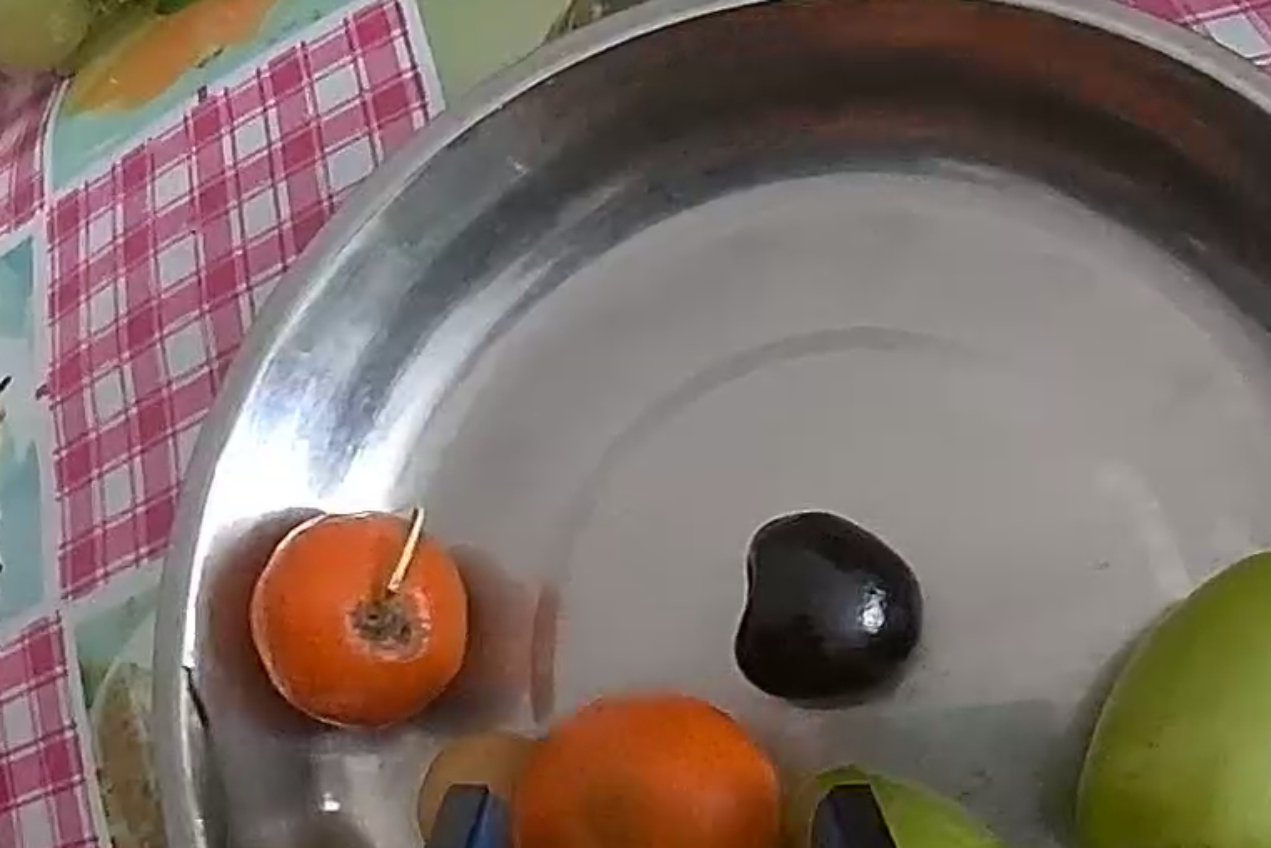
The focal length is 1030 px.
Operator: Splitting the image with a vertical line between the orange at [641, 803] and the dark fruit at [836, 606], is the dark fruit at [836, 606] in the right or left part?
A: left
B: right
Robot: B: right
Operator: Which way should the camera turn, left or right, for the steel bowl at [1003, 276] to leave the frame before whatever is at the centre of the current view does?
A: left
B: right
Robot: A: left
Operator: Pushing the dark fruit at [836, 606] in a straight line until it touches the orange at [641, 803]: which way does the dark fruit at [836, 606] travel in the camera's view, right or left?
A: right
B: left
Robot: B: left
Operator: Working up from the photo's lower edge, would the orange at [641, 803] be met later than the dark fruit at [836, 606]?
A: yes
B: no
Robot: B: no
